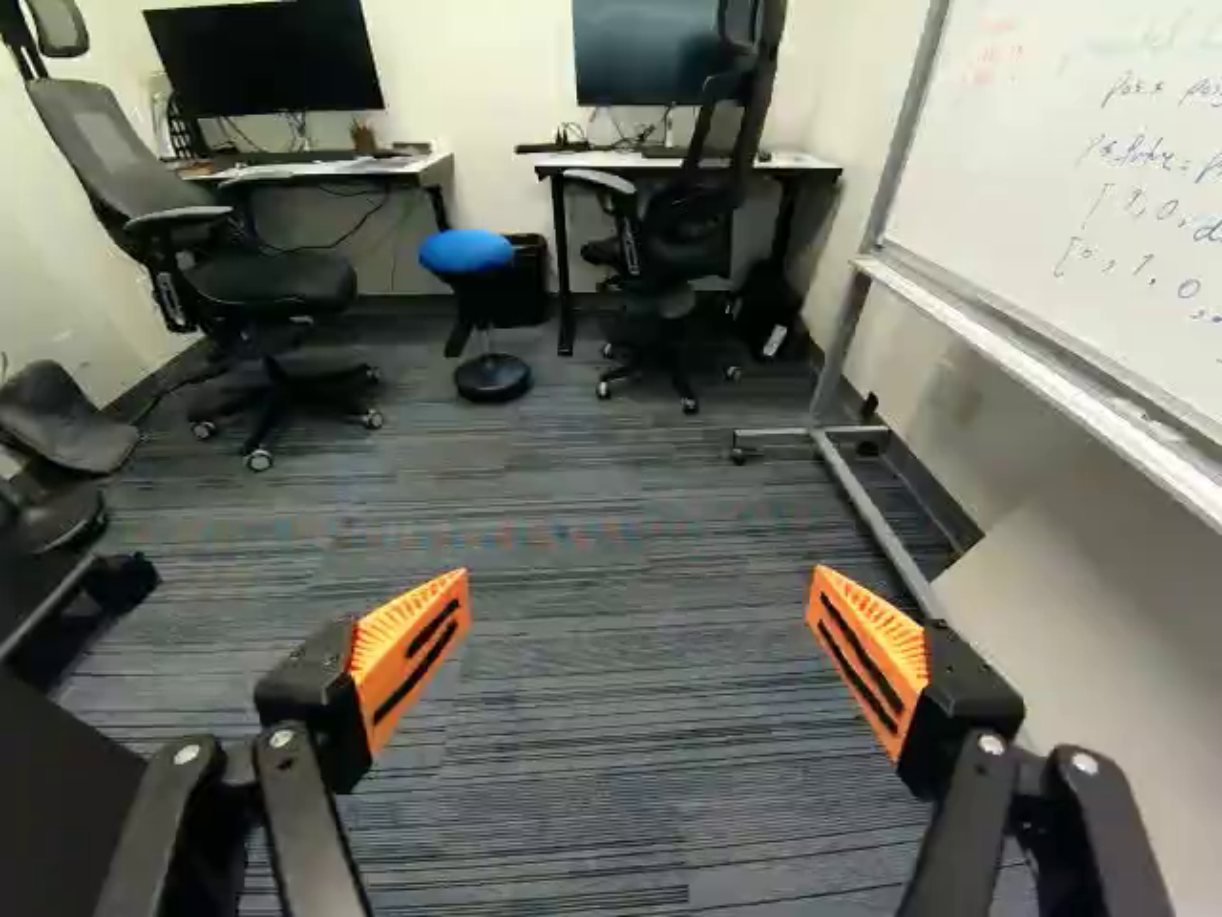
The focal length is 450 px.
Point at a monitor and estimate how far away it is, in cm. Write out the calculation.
Location: (239, 58)
Edges: (163, 63), (371, 53)
Size in pixels = √((371 − 163)² + (63 − 53)²) = 208 px
Real size ≈ 82.0 cm
Distance from the camera = focal length × real size ÷ size in pixels = 450 × 82.0 ÷ 208 = 177.4 cm
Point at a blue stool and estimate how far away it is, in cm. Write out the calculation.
Location: (468, 258)
Edges: (463, 230), (488, 402)
Size in pixels = √((488 − 463)² + (402 − 230)²) = 174 px
Real size ≈ 62.4 cm
Distance from the camera = focal length × real size ÷ size in pixels = 450 × 62.4 ÷ 174 = 161.4 cm
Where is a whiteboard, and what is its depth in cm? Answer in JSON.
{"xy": [1062, 180], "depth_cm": 68.3}
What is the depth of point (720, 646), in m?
1.08
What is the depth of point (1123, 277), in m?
0.60
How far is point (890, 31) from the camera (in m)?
1.51
